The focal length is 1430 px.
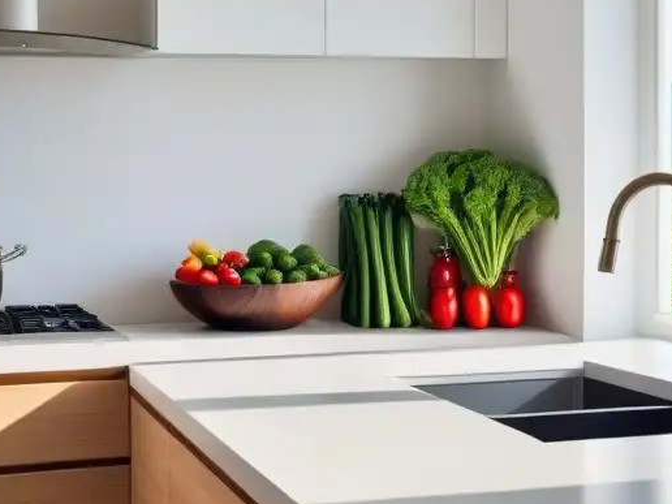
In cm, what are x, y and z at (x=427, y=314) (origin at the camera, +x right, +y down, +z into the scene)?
(24, 17, 379)

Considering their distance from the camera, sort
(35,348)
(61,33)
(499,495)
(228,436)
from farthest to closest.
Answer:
(61,33) > (35,348) > (228,436) > (499,495)

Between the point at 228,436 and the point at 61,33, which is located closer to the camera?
the point at 228,436

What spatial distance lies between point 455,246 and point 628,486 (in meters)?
2.12

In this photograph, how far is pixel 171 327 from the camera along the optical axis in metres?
3.64

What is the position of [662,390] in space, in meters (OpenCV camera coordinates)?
(0.62, 0.26, 2.67)

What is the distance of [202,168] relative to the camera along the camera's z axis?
12.7 feet

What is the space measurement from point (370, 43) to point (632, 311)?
3.16ft

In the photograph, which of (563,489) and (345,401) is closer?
(563,489)

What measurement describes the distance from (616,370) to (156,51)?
1442mm

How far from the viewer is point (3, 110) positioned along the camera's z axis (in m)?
3.71

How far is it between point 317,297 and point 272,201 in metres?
0.49

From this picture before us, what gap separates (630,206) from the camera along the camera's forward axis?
3.51m

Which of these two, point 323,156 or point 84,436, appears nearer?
point 84,436

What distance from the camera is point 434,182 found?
3666 millimetres

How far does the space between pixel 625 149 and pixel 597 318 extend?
42cm

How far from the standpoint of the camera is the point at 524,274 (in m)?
3.83

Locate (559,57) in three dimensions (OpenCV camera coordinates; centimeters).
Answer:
(56, -49, 356)

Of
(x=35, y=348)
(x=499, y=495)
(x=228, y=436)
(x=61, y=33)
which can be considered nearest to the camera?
(x=499, y=495)

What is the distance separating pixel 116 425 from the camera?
310 centimetres

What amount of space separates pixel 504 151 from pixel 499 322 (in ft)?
1.64

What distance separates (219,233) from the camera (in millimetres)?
3873

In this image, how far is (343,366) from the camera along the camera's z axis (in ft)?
9.28
